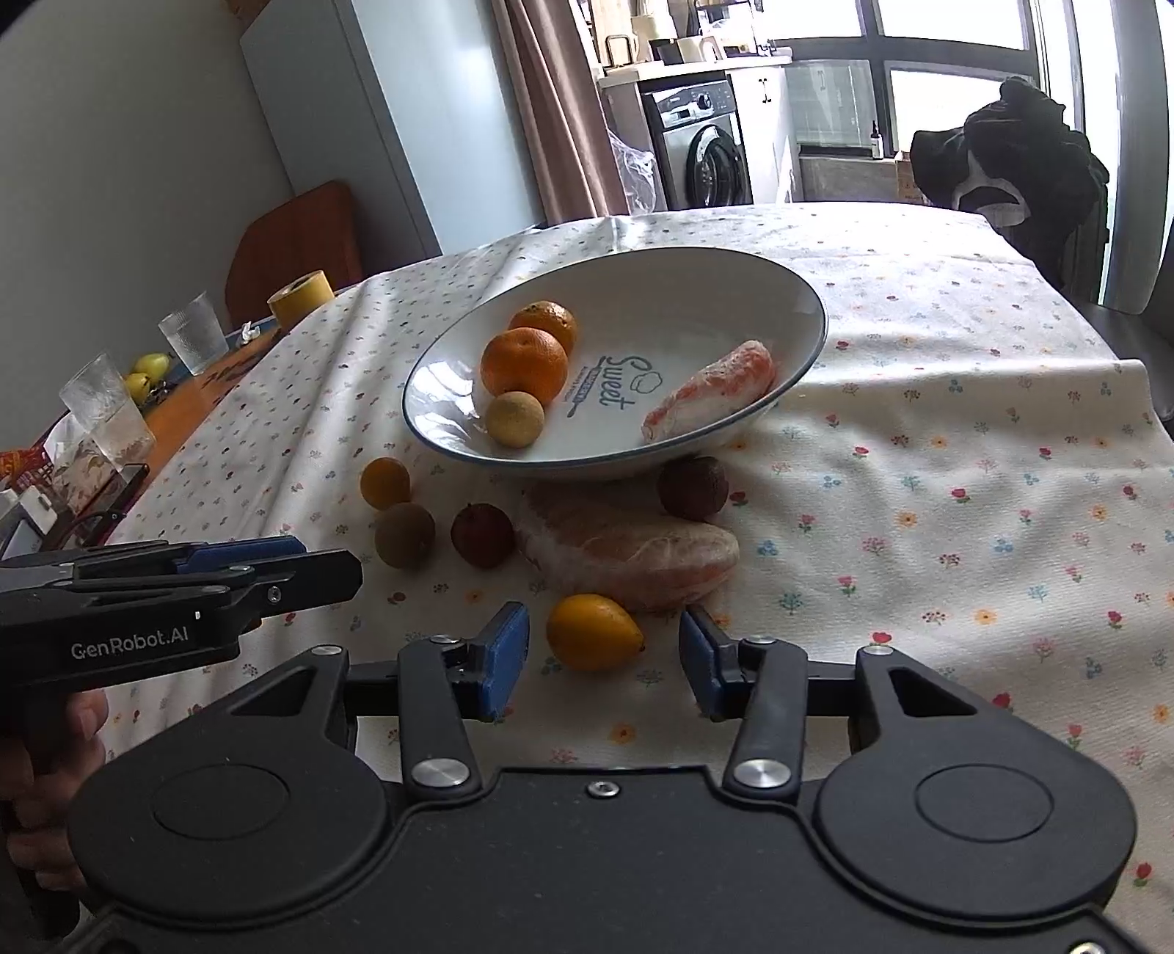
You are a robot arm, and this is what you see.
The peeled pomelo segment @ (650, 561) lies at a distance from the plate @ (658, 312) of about 0.19 metres.
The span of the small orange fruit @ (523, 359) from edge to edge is 0.04 metres.
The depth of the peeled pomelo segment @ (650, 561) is 0.17 metres.
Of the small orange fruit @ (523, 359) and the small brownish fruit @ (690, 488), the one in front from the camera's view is the small brownish fruit.
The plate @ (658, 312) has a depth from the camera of 0.31 metres.
